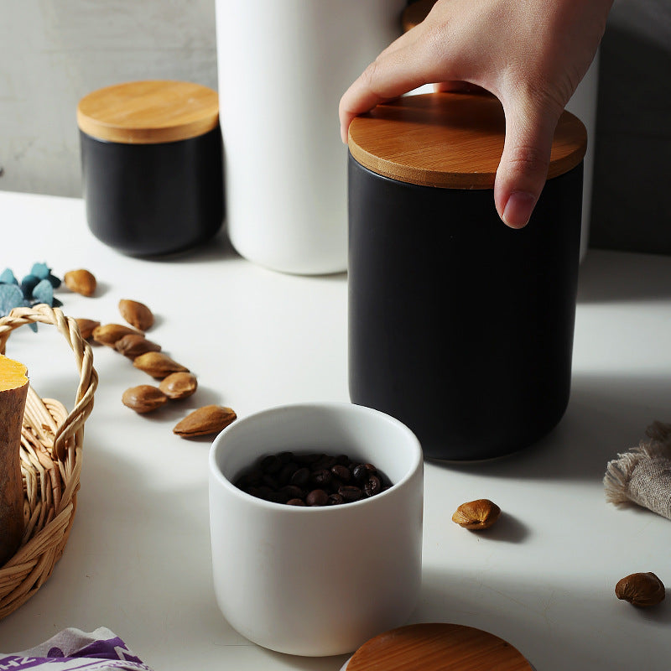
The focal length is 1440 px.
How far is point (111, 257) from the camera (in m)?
0.889
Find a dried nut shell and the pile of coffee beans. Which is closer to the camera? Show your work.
Dried nut shell: pixel (205, 421), depth ≈ 68.4 cm
Pile of coffee beans: pixel (311, 479), depth ≈ 57.3 cm
Comparison: 57.3 < 68.4
Closer: pile of coffee beans
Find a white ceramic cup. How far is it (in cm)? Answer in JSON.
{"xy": [315, 546], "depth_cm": 52.9}
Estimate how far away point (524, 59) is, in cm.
60.9
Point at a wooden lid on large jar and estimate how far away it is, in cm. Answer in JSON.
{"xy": [449, 141], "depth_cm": 62.0}
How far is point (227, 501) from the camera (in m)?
0.538
